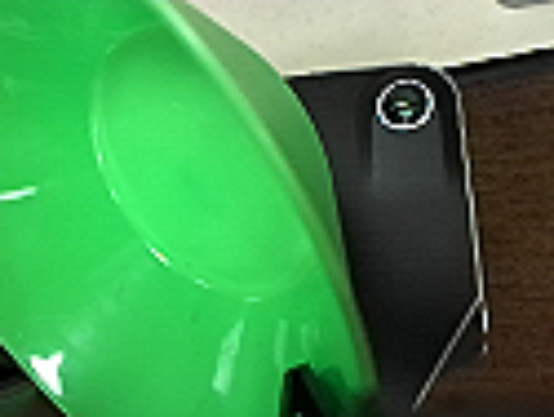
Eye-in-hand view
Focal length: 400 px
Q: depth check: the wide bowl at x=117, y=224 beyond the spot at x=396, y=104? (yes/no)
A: no
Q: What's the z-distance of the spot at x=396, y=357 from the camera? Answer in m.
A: about 0.39 meters
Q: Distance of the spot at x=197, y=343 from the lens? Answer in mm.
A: about 187 millimeters
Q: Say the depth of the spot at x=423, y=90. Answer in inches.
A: about 17 inches
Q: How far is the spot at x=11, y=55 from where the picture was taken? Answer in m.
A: about 0.16 meters
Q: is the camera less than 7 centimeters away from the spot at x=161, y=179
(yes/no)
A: no
